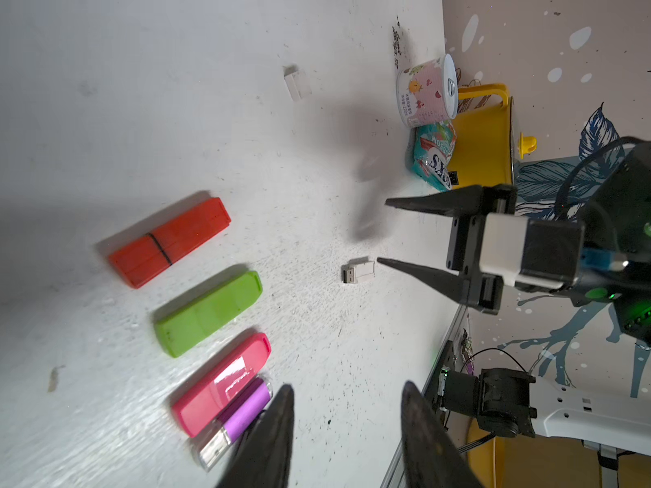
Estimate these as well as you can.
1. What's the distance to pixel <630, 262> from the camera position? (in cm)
It's roughly 20.2cm from the lens.
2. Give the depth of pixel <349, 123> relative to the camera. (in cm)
That's 27.0cm.
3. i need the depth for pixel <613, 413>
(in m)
0.333m or so.
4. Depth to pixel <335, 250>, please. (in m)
Estimated at 0.250m.
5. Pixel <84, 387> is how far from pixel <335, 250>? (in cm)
Estimated: 17.5cm.
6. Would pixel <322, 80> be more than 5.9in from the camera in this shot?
Yes
